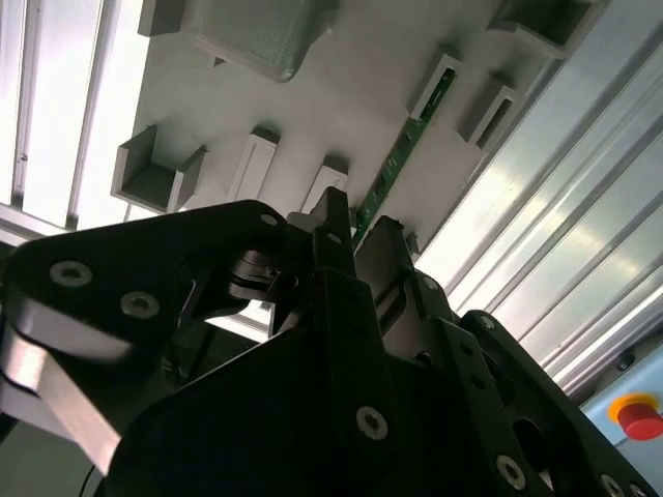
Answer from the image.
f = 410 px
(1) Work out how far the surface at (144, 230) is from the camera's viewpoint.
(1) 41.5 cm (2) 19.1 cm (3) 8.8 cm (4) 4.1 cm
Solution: 3
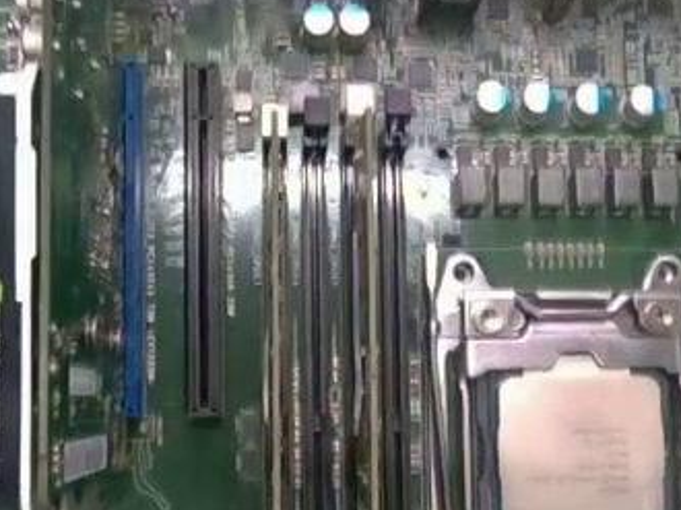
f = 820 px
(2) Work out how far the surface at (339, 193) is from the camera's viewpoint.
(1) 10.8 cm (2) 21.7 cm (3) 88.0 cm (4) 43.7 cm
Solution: 2
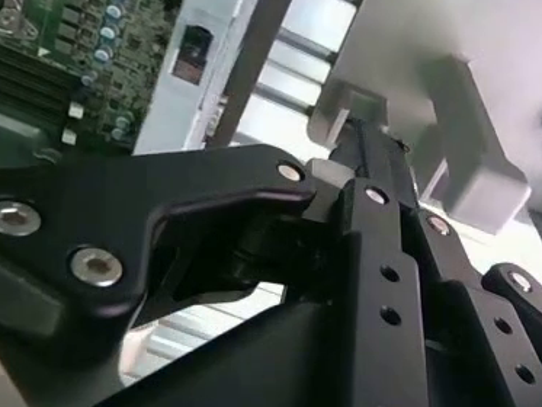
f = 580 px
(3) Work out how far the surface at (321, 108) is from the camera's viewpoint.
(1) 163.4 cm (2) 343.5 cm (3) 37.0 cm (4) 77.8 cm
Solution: 3
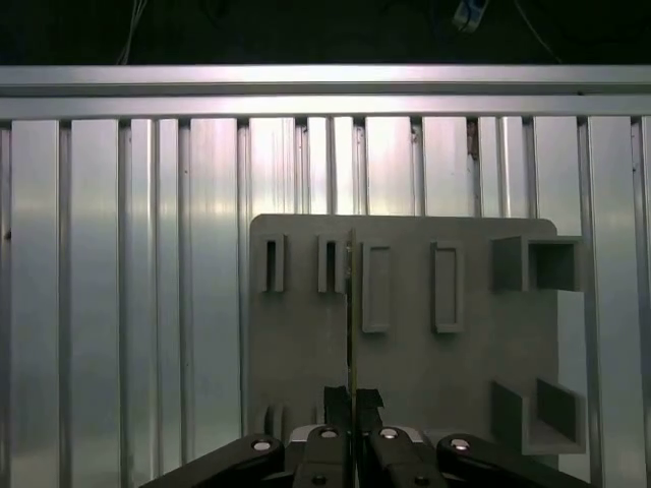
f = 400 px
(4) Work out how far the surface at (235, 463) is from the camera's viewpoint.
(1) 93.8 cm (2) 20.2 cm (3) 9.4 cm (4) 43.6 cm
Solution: 3
